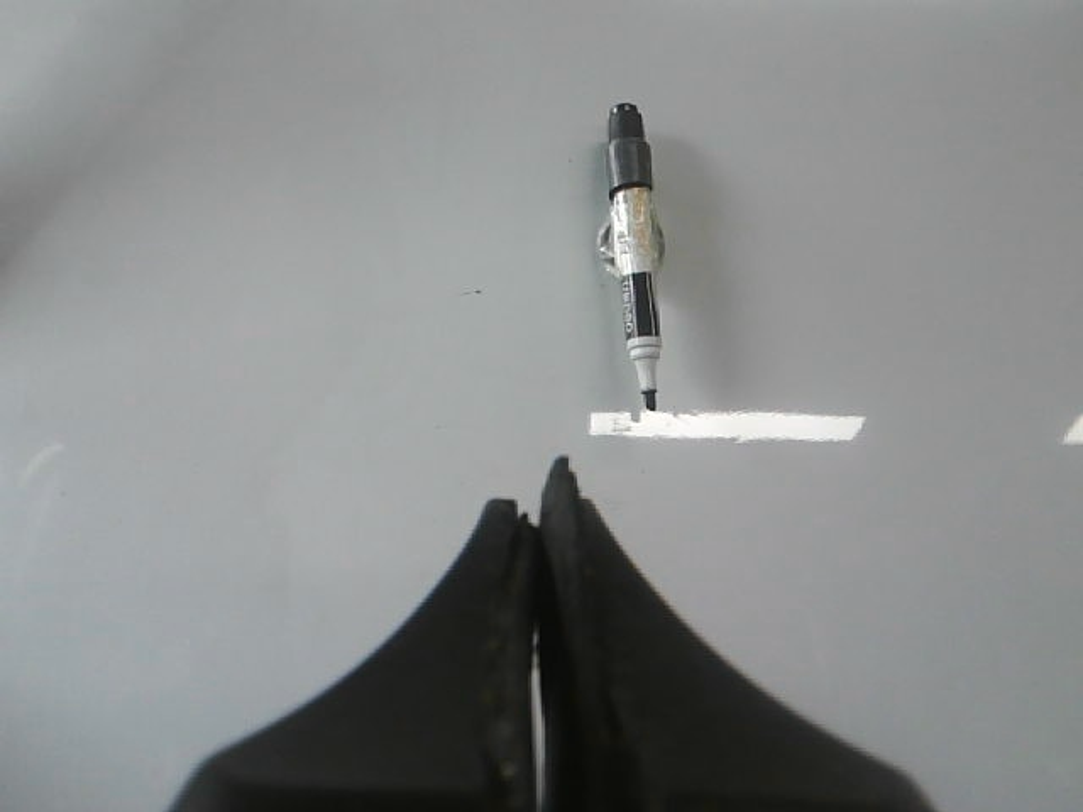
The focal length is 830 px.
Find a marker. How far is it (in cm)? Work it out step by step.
Position in the image: (635, 254)
Opposite edges: (631, 104), (631, 356)
Size in pixels = 356 - 104 = 252 px
Physical size ≈ 11.4 cm
Distance from the camera = focal length × physical size / size in pixels = 830 × 11.4 / 252 = 37.5 cm
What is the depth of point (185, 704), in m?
0.344
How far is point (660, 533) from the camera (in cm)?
35.9
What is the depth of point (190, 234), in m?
0.373
